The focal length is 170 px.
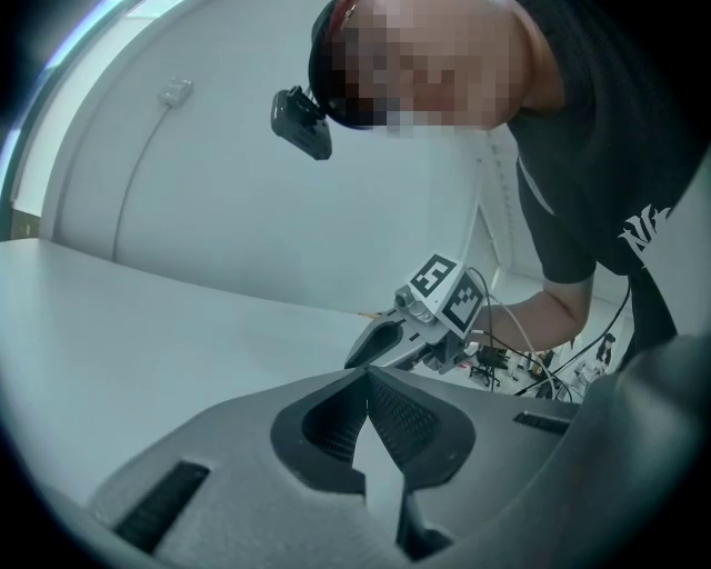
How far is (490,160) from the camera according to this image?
4.015 ft

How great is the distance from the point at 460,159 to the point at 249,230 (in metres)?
1.580

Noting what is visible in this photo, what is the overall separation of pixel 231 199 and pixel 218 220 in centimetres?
7.1

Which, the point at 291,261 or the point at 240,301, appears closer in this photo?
the point at 240,301

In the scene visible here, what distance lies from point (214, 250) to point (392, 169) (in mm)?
788

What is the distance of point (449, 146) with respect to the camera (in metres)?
0.921

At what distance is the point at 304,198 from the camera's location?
51.0 cm

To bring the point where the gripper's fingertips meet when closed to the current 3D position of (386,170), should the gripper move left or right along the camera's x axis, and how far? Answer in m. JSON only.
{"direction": "right", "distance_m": 0.121}

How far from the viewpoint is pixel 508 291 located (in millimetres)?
4011

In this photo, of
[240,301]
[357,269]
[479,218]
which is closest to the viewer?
[240,301]

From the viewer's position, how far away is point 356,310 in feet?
2.588

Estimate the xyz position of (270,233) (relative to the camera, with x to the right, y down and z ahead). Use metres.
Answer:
(-0.273, -0.158, 0.479)

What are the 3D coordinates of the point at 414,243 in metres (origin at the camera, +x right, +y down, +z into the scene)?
(0.338, -0.238, 0.947)

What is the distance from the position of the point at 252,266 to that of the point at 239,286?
76 millimetres

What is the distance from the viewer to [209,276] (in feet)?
1.305

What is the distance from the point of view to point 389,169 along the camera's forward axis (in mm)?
683

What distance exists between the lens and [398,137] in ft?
2.139

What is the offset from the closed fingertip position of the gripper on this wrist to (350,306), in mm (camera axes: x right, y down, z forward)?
(-41, 48, 652)

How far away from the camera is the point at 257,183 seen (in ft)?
1.346

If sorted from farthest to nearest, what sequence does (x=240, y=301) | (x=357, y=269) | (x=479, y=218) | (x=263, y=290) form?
(x=479, y=218), (x=357, y=269), (x=263, y=290), (x=240, y=301)

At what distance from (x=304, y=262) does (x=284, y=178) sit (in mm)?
289

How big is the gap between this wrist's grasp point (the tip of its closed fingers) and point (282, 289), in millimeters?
518

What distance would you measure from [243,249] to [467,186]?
175.6 cm

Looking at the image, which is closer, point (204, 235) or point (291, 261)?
point (204, 235)

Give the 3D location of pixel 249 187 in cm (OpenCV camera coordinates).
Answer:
(-31.7, -28.4, 40.0)

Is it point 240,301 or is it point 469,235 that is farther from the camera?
point 469,235
